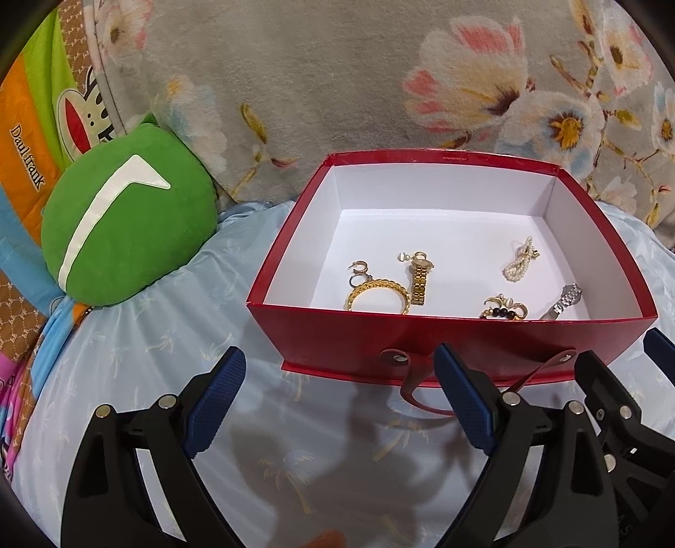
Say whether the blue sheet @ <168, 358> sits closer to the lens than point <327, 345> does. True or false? False
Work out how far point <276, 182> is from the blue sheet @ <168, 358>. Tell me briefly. I get 31.4 cm.
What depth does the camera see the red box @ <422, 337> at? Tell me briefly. It's roughly 13.8 cm from the lens.
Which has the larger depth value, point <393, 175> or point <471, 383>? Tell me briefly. Point <393, 175> is deeper.
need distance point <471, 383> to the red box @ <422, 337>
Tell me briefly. I'd say 6.1 cm.
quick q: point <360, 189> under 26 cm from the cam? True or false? False
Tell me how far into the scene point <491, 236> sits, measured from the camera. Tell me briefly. About 28.6 cm from the camera.
